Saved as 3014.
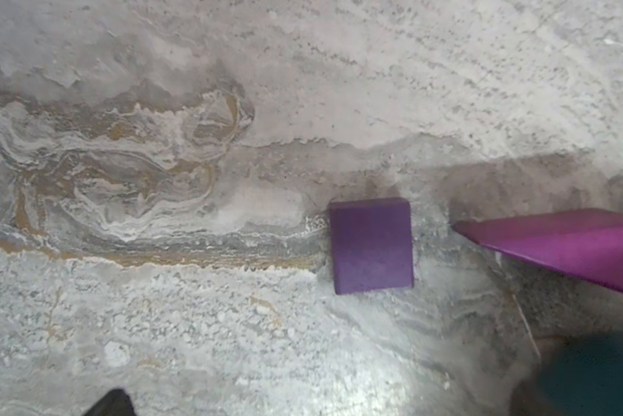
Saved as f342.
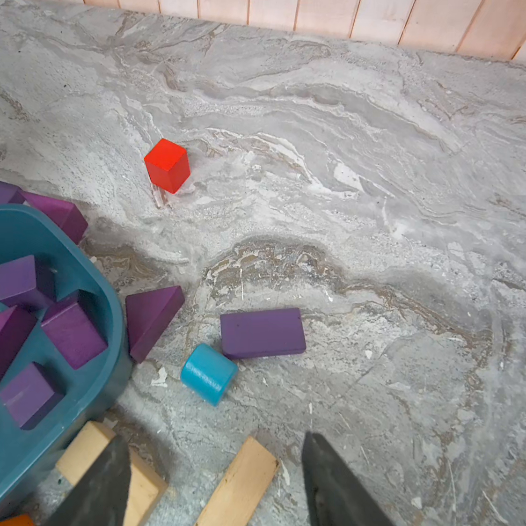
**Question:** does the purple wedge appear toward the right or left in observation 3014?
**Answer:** right

